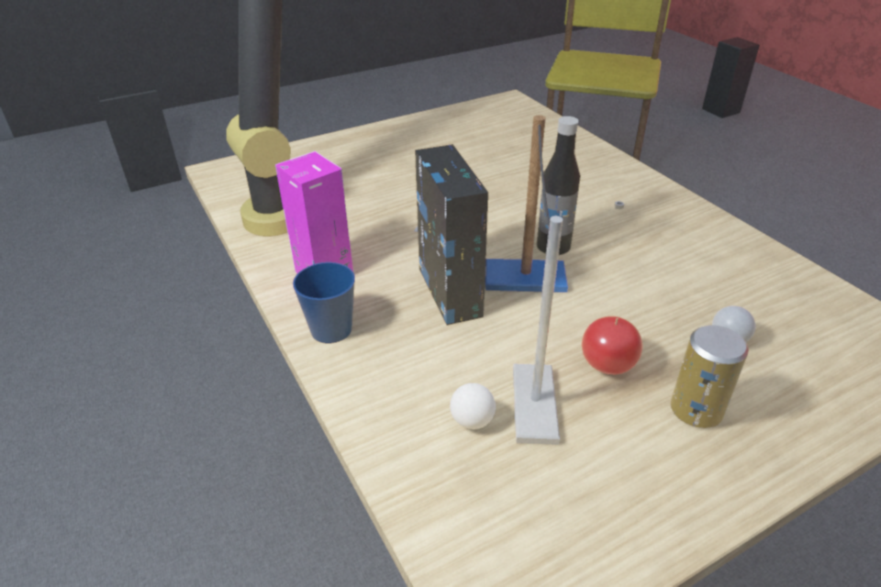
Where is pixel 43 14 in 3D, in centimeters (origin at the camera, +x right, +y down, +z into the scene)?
(-187.8, -132.2, 313.1)

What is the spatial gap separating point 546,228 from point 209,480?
1166 millimetres

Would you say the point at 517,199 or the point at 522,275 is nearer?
the point at 522,275

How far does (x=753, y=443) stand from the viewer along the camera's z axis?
81.5 cm

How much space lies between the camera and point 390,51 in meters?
4.064

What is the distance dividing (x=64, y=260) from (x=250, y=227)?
172.2cm

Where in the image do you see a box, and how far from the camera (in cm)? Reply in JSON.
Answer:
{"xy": [451, 232], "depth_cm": 88.9}

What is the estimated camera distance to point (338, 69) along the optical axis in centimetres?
396.8

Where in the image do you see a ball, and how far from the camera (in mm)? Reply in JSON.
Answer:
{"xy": [736, 321], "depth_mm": 916}

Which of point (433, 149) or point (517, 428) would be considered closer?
point (517, 428)

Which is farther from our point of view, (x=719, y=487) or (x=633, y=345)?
(x=633, y=345)

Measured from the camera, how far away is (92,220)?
2.736m

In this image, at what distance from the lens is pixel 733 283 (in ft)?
3.493

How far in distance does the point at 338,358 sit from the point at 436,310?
17.3 cm

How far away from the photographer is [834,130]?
333.9cm

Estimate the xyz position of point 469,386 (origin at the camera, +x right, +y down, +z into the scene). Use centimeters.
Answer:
(3.6, 11.5, 81.8)

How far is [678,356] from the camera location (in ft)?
3.070

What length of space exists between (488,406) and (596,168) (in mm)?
741

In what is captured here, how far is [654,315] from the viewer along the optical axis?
100.6 cm
